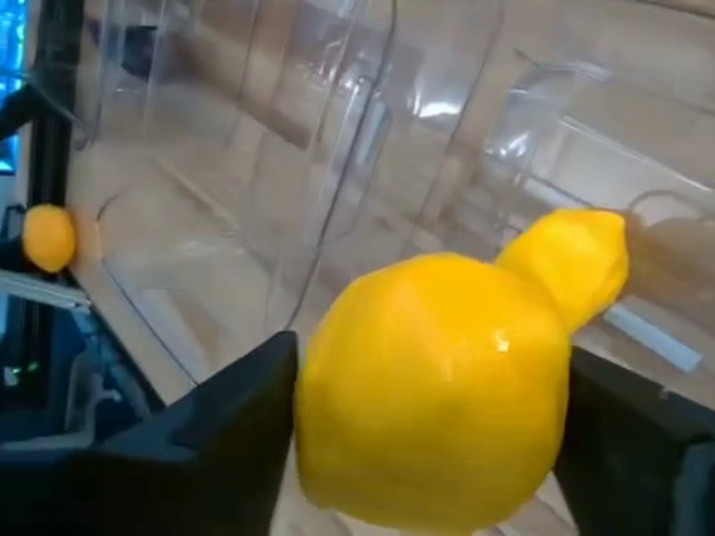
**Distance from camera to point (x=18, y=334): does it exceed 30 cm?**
yes

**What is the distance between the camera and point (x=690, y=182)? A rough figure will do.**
Maybe 19 cm.

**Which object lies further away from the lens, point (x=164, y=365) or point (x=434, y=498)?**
Point (x=164, y=365), by depth.

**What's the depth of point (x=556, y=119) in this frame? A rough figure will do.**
Approximately 22 cm.

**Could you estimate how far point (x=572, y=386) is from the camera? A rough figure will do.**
Looks like 8 cm.

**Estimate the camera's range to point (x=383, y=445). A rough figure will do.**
8 cm.

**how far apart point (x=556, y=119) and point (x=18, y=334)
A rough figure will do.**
I'd say 81 cm.

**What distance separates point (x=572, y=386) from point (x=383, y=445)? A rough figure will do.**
Close to 3 cm.

